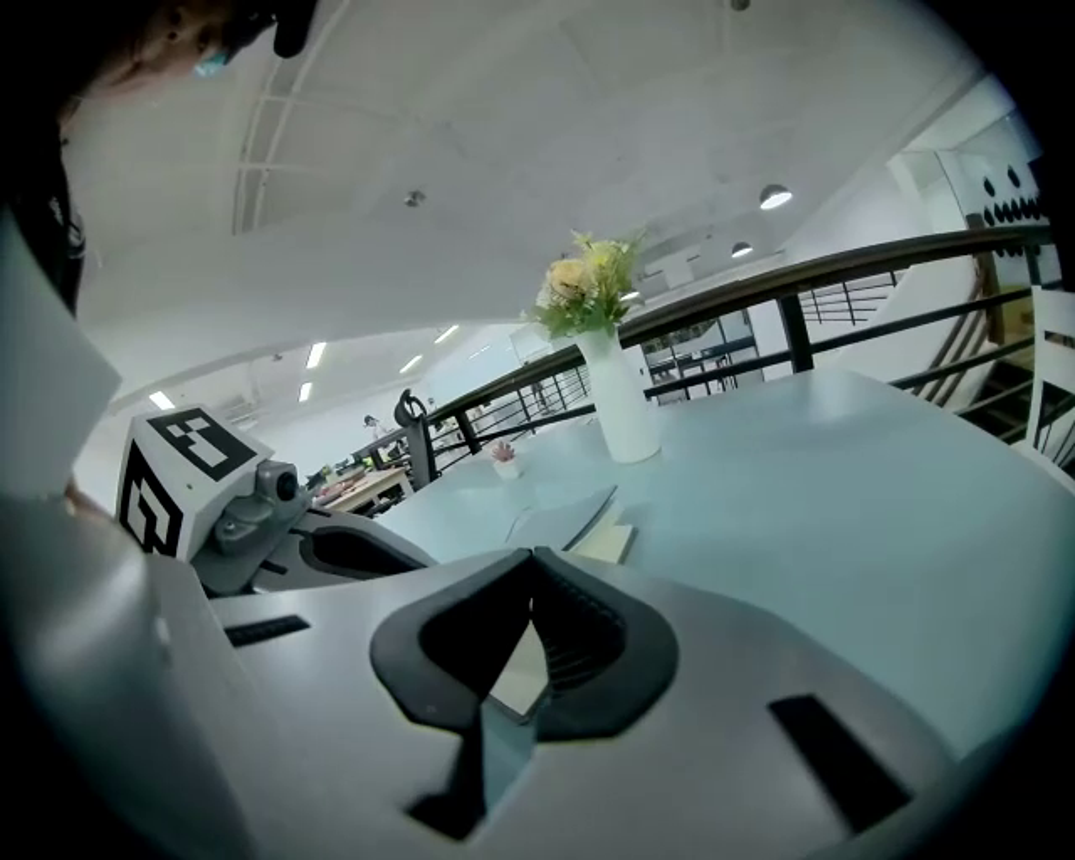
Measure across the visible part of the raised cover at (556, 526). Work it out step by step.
Actual span ≈ 13.2 cm
Edges: (505, 541), (602, 513)
Span in pixels = √((602 − 505)² + (541 − 513)²) = 101 px
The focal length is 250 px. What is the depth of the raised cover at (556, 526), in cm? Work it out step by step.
Depth = focal length × actual span / span in pixels = 250 × 13.2 / 101 = 32.7 cm
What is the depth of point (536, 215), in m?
3.25
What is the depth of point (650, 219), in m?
3.89
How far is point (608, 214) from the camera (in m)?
3.61
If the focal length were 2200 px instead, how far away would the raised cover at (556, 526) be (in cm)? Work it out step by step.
Depth = focal length × actual span / span in pixels = 2200 × 13.2 / 101 = 287.5 cm
